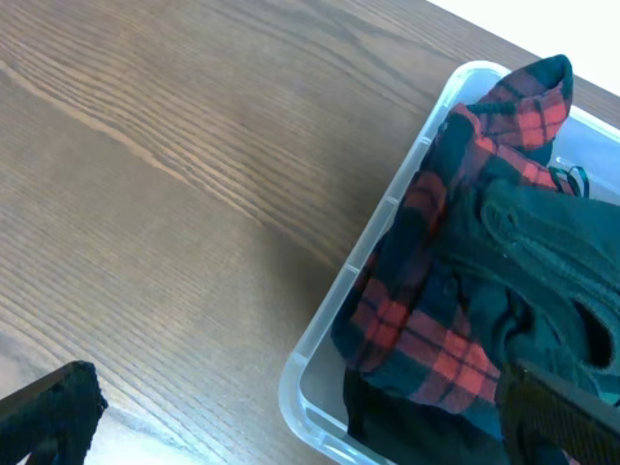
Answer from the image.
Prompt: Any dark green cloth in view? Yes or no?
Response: Yes

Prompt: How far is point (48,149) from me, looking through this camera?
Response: 14.7in

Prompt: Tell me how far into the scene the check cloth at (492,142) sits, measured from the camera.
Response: 10.9in

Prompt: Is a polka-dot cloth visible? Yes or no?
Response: No

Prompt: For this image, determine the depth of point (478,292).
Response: 9.4in

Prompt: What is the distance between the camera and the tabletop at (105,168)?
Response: 14.7in

